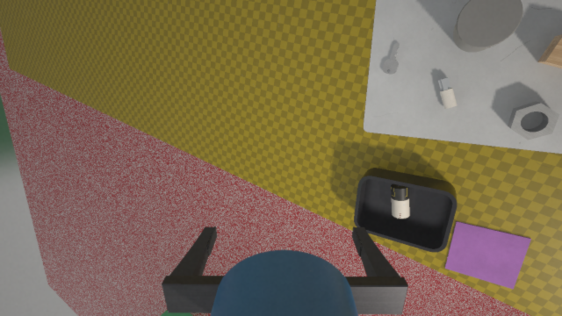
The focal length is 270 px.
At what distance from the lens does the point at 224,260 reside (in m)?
1.960

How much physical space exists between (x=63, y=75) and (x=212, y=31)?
65.6 cm

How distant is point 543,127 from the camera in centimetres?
31.5

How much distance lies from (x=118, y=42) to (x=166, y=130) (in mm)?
253

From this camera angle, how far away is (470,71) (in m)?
0.349

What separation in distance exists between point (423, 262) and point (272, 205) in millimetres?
1178

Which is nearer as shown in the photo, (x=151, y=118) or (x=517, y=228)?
(x=517, y=228)

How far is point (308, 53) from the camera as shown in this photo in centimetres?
44.8

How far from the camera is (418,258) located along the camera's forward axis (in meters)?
0.452

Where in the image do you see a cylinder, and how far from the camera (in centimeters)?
(486, 24), 26.1 centimeters

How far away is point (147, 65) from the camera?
2.137 ft

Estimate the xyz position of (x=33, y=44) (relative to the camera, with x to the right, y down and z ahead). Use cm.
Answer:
(-83.3, -38.3, 90.2)

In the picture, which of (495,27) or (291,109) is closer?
(495,27)

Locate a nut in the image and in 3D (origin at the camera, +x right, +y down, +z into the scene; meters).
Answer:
(538,130), at (0.307, -0.033, 0.319)

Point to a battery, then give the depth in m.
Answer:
(399,201), 0.412 m

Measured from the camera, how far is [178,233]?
215.9 centimetres

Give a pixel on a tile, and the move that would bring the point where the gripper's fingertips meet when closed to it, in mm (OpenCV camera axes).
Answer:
[486, 254], offset (303, 95, 225)

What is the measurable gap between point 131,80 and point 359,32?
1.934ft

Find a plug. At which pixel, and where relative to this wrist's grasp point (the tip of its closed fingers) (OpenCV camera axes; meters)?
[447, 93], offset (0.220, -0.133, 0.186)

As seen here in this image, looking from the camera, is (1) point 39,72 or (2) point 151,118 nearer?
(2) point 151,118

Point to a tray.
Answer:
(421, 209)

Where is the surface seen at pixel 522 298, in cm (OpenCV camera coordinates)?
(35.3, 20.6, 39.2)

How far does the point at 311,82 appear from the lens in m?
0.460
